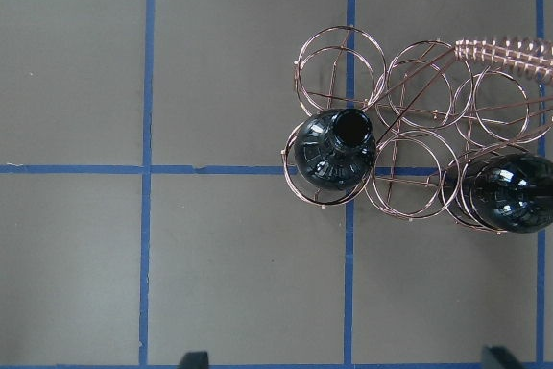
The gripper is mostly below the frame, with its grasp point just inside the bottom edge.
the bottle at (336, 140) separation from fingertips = 15.5 cm
